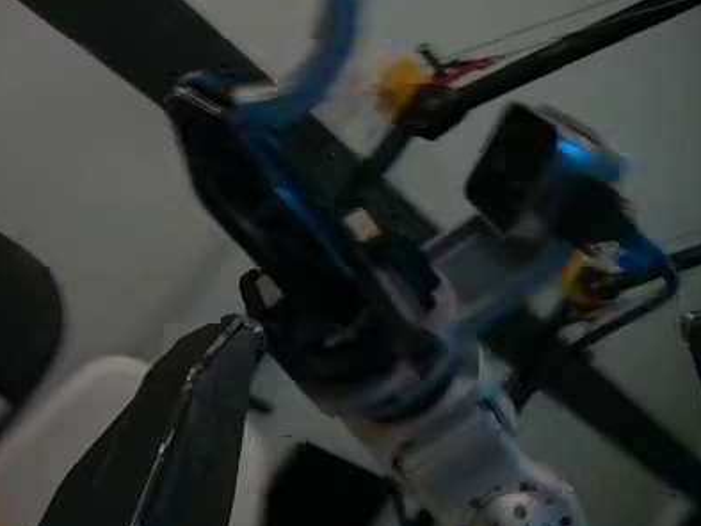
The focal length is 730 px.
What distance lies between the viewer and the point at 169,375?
0.087 meters

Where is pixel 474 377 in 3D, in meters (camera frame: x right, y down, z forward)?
(0.046, 0.042, 0.264)

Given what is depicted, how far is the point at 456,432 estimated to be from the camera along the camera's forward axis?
274 millimetres

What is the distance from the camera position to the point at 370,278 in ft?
0.728

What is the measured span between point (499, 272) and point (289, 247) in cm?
8.9

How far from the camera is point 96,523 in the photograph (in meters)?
0.070

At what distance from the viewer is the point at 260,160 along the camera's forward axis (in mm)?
199

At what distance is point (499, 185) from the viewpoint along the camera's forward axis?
0.264 meters

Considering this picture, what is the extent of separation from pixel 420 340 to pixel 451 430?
0.056 metres

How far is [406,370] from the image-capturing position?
0.242m

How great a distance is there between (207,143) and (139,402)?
0.123 m

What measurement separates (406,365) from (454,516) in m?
0.084

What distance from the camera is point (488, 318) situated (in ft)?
0.867

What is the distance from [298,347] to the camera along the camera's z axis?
0.777 feet

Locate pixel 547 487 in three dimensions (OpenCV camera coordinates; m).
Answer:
(0.078, 0.089, 0.284)

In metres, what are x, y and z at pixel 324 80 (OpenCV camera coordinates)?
(-0.007, -0.051, 0.201)

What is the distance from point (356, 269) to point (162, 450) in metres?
0.145
